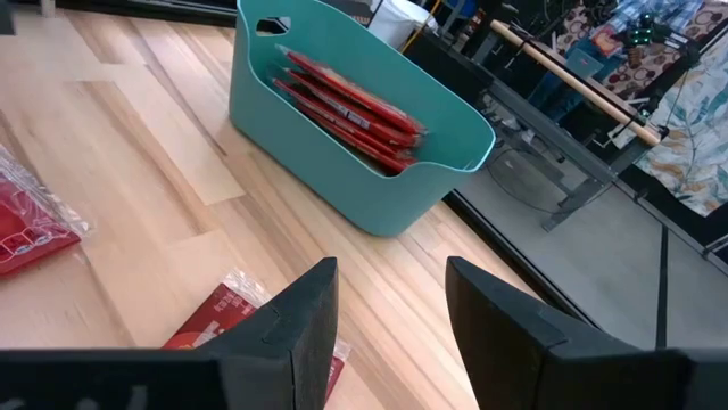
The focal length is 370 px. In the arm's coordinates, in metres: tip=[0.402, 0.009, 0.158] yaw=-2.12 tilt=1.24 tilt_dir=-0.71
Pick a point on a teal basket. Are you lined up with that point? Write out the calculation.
Teal basket: pixel (380, 201)
Going straight down, the gripper lands: below the image
Error right in the image: about 0.064 m
Error up in the image: about 0.193 m
Image right, in the arm's axes = (cos(yaw), sin(yaw)) = (cos(-2.12), sin(-2.12)) = (-0.522, -0.853)
Image up, in the arm's axes = (-sin(yaw), cos(yaw)) = (0.853, -0.522)
Move = error right * image right + error up * image up = 0.064 * (-0.522, -0.853) + 0.193 * (0.853, -0.522) = (0.131, -0.155) m
Target = tip + move = (0.402, 0.009) + (0.131, -0.155) = (0.533, -0.146) m
Length of the move = sqrt(0.131^2 + (-0.155)^2) = 0.203 m
Lined up (within 0.02 m)? 0.203 >= 0.02, so no
